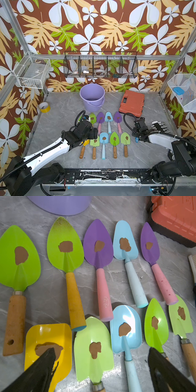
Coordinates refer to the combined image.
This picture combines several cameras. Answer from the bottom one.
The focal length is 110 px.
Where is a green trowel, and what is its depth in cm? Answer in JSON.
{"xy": [155, 325], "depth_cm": 25.7}
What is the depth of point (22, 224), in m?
0.22
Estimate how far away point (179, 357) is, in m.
0.26
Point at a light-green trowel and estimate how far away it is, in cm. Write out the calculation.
Pixel: (94, 365)
Edge pixels: (74, 355), (112, 351)
Size in pixels = sqrt((112 - 74)^2 + (355 - 351)^2) = 38 px
Actual size ≈ 7.3 cm
Depth = focal length * actual size / size in pixels = 110 * 7.3 / 38 = 21.1 cm
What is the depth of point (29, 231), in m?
0.22
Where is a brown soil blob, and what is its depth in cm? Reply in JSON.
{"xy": [94, 349], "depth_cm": 20.7}
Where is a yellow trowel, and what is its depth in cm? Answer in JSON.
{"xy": [48, 337], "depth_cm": 17.8}
